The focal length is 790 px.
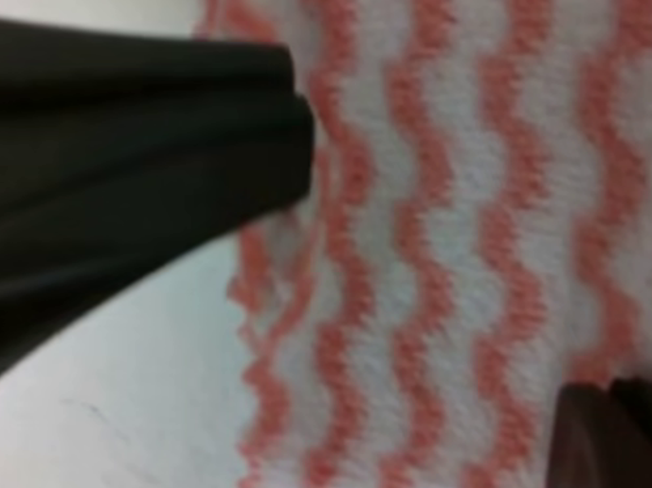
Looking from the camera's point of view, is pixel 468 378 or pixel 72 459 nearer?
pixel 468 378

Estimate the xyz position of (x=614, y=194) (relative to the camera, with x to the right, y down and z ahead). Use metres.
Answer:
(0.045, -0.008, 0.127)

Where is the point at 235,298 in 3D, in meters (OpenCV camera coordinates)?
(-0.018, 0.011, 0.159)

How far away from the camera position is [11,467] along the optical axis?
7.83 inches

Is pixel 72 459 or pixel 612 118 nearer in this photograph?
pixel 612 118

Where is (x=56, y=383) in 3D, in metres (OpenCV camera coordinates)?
(-0.064, 0.033, 0.186)

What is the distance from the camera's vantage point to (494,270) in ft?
0.44

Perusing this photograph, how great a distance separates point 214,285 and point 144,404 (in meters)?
0.04

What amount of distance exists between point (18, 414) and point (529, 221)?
133 mm

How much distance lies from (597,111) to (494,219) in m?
0.02

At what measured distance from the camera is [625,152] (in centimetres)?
12.6

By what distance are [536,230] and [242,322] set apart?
0.06 m

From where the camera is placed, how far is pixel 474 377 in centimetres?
13.9

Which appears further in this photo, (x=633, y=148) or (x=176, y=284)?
(x=176, y=284)

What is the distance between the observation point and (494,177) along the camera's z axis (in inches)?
5.17

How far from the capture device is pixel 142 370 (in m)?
0.17

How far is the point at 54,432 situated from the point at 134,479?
0.02 meters

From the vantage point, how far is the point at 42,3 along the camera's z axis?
0.16m

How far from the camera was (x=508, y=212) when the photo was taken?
13.2 cm

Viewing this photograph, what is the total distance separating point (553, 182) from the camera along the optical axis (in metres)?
0.13
